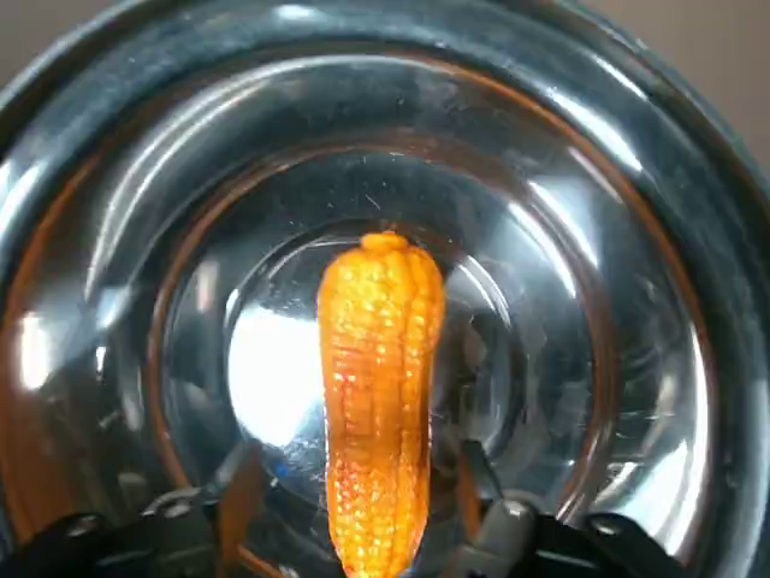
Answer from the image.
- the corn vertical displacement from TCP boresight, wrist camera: 2 centimeters up
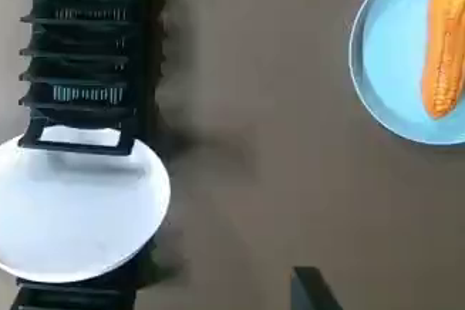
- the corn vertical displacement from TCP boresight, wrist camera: 5 centimeters up
